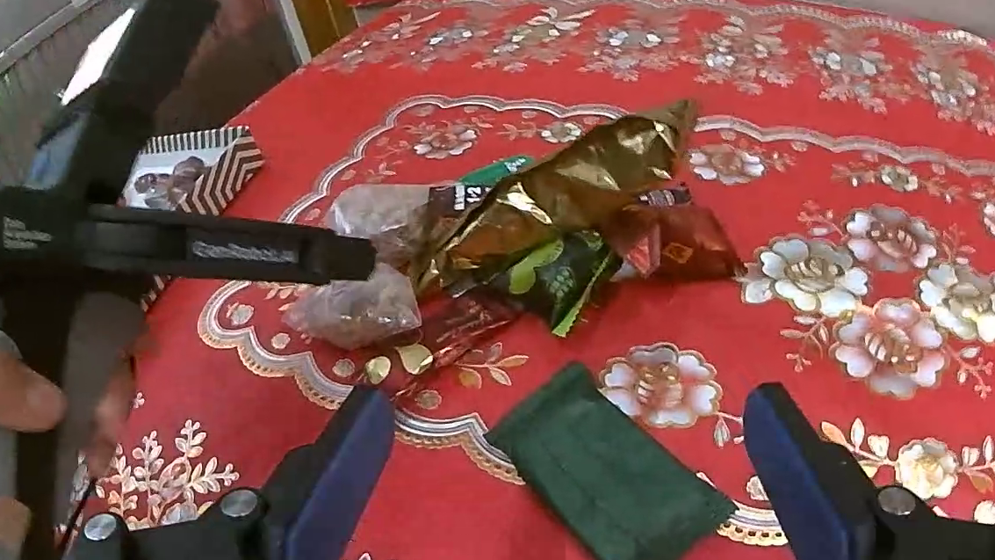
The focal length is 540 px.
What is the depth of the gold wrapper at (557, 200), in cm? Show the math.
Real span ≈ 3.4 cm
Endpoints: (537, 163), (574, 231)
Apparent span = √((574 − 537)² + (231 − 163)²) = 77 px
Depth = focal length × real span ÷ apparent span = 540 × 3.4 ÷ 77 = 23.8 cm
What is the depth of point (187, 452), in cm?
21.7
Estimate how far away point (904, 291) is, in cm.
23.9
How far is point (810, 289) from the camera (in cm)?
25.1
